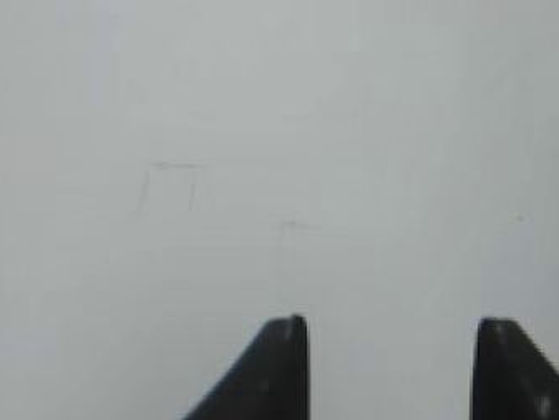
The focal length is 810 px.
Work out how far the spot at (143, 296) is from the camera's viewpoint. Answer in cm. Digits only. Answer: 41.7
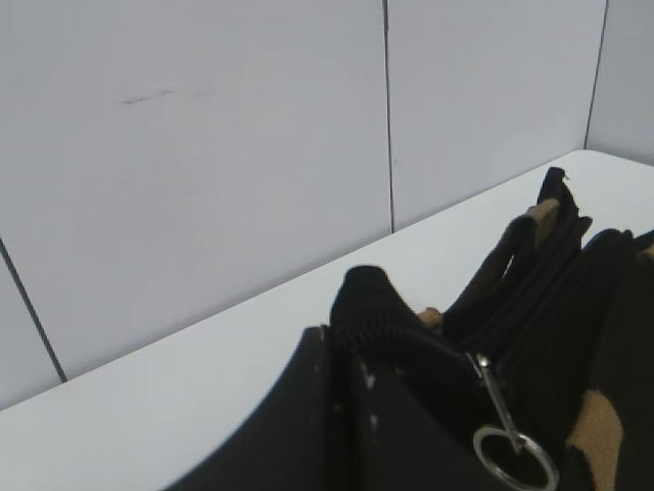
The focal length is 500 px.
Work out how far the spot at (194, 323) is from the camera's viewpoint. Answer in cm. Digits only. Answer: 52.9
